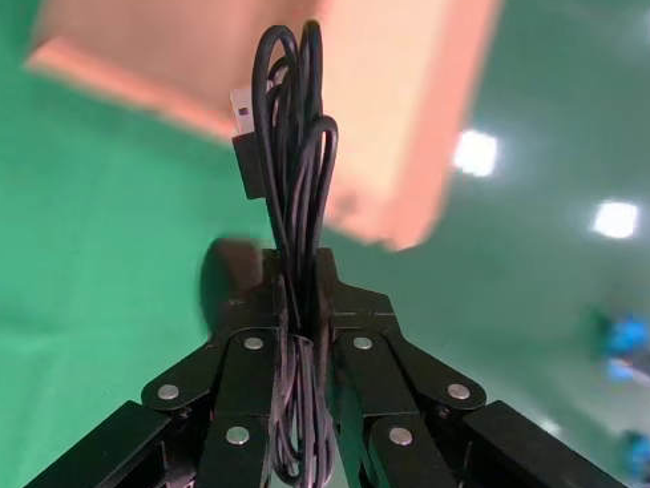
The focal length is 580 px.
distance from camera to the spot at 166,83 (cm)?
40.8 cm
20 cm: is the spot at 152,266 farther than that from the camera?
yes
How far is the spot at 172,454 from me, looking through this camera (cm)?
9.2 cm
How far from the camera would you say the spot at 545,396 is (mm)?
686 mm
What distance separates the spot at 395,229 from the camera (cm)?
52.8 cm
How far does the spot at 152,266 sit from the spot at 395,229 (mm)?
222 mm
